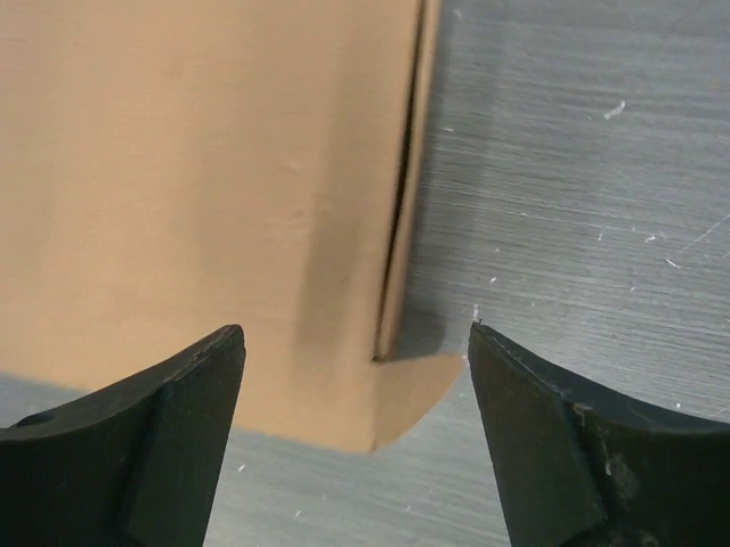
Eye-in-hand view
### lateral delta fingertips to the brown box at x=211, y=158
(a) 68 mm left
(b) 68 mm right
(a)

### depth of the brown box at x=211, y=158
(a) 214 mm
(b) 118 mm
(a)

